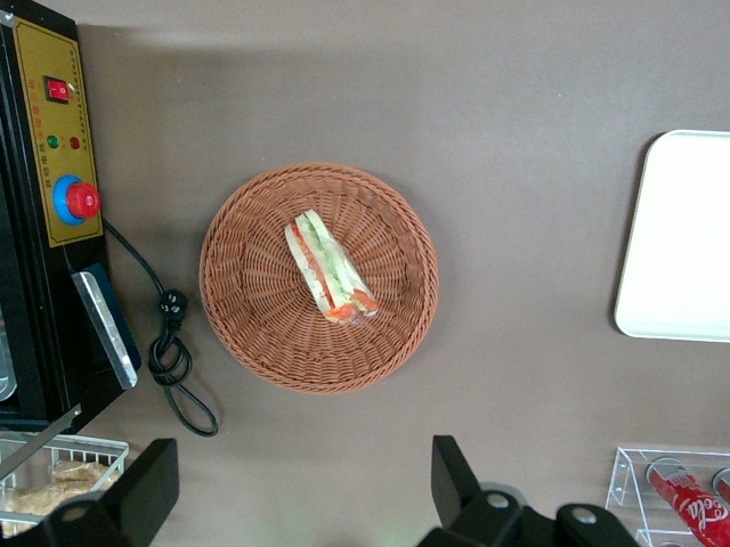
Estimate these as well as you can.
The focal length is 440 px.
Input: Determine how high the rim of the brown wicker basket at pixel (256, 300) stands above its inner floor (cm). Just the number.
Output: 4.4
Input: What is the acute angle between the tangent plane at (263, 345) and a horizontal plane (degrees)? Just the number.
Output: 51
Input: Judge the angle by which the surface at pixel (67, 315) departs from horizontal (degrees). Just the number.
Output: 86
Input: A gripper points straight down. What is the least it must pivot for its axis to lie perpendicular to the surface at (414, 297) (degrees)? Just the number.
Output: 49
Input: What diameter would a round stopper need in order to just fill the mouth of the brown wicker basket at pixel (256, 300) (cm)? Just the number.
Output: 27.1
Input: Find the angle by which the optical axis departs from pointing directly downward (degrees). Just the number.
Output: 14
